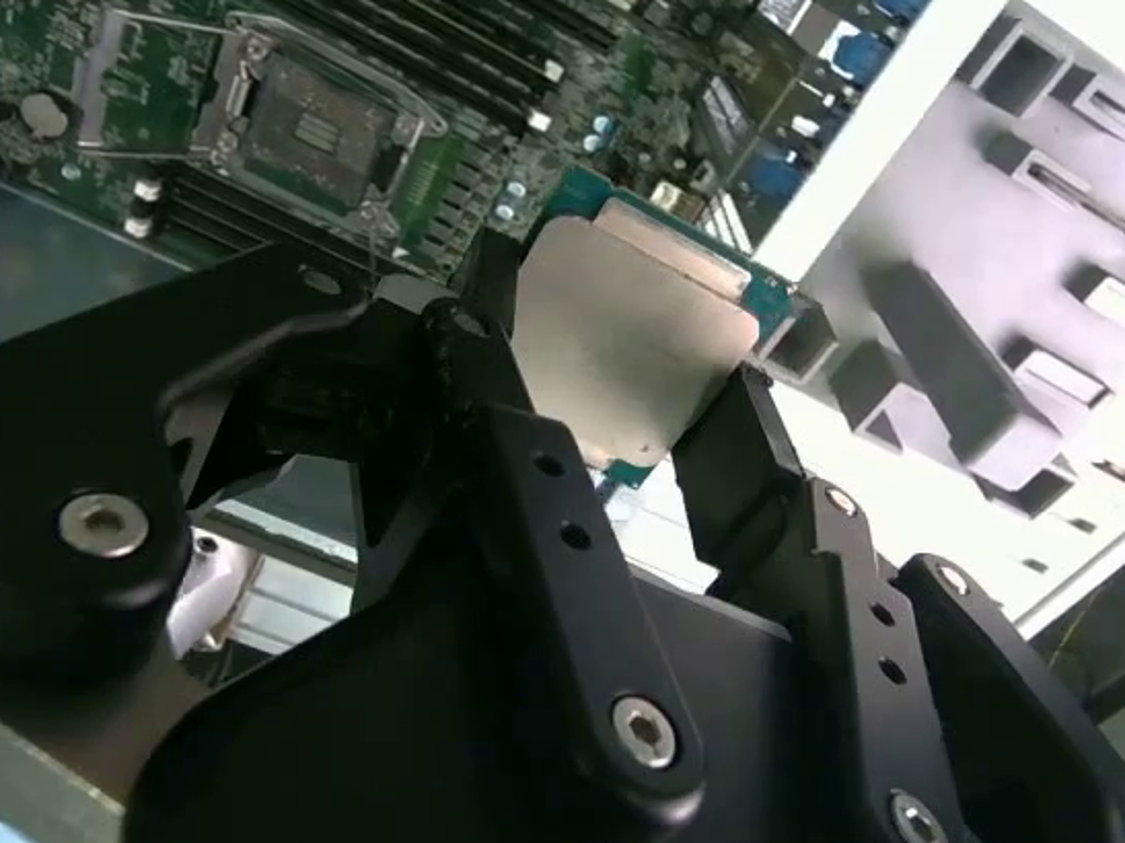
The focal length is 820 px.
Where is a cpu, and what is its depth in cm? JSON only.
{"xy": [628, 346], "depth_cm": 14.1}
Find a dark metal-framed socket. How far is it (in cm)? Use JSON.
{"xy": [317, 122], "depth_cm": 36.7}
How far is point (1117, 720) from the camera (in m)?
1.827
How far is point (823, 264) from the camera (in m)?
0.413
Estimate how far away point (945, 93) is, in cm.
36.7
